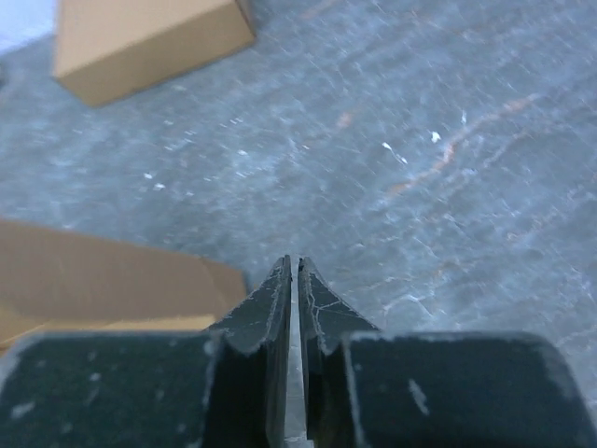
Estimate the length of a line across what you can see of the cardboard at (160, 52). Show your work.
Physical size ≈ 23.1 cm
Opposite edges: (55, 52), (232, 52)
Size in the image = 232 - 55 = 177 px
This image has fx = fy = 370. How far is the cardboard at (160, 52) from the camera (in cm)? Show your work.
Distance from the camera = focal length · physical size / size in the image = 370 · 23.1 / 177 = 48.3 cm
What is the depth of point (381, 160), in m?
0.366
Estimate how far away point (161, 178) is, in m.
0.438
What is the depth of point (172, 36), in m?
0.436
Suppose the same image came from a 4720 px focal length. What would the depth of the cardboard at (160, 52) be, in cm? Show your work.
Distance from the camera = focal length · physical size / size in the image = 4720 · 23.1 / 177 = 616.0 cm
